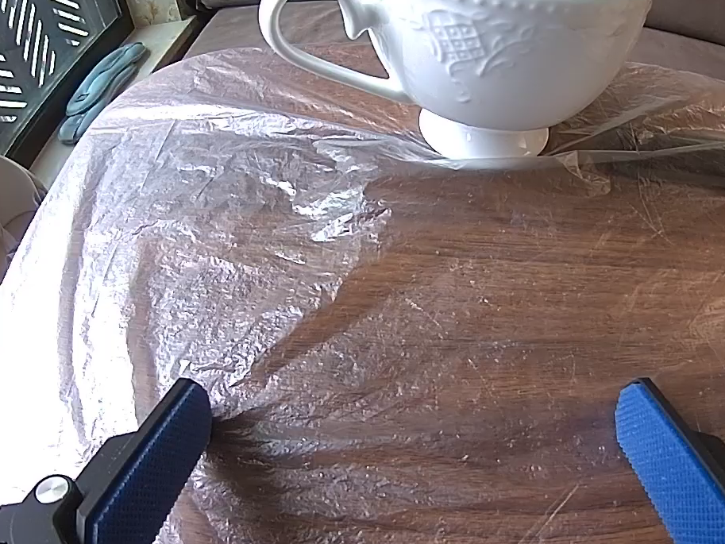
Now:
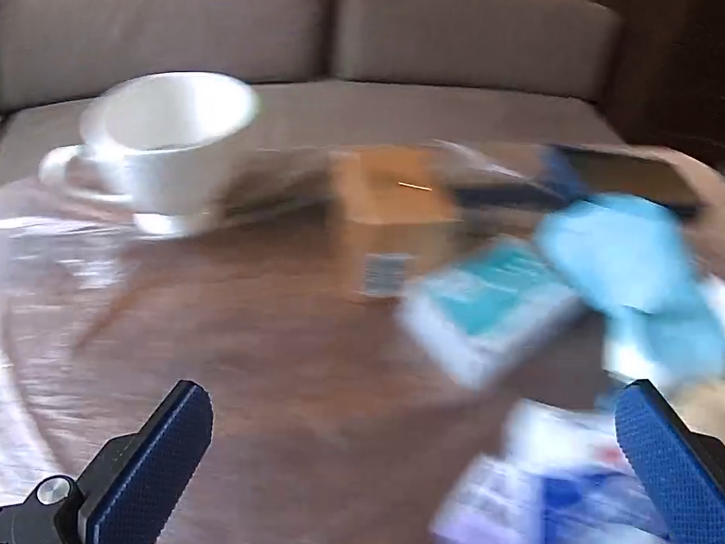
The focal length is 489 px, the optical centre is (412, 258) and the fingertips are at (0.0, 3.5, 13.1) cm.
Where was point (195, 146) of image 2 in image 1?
[570, 2]
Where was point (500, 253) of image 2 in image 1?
out of view
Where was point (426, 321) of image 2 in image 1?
out of view
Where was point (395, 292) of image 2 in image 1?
out of view
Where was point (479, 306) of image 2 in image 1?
out of view
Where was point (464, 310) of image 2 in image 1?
out of view
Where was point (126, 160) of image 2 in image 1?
[434, 1]
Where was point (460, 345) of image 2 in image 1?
out of view
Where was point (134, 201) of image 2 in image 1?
[420, 89]
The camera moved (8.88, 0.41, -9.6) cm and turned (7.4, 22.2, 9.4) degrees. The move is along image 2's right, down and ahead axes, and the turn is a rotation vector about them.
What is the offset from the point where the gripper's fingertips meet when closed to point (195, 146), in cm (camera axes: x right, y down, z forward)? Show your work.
Match in image 1: (570, 2)
Lens distortion: too large to triangulate
Depth ~ 20.0 cm
Right of the camera ~ -9.7 cm
Down from the camera ~ -5.0 cm
From the fingertips = (right, down, depth) - fingertips = (-9.7, -5.0, 20.0) - (0.0, 3.5, 13.1) = (-9.7, -8.5, 6.9) cm
Would closing now pinch that exact spot? no
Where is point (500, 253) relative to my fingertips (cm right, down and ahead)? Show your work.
Match in image 1: out of view, so can't triangulate
Depth ~ 25.1 cm
Right of the camera = (x - centre x) * depth / focal length = (500 - 412) * 25.1 / 489 = 4.5 cm
Down from the camera = (y - centre y) * depth / focal length = (253 - 258) * 25.1 / 489 = -0.3 cm
From the fingertips = (right, down, depth) - fingertips = (4.5, -0.3, 25.1) - (0.0, 3.5, 13.1) = (4.5, -3.8, 12.0) cm
Would closing now pinch that exact spot? no
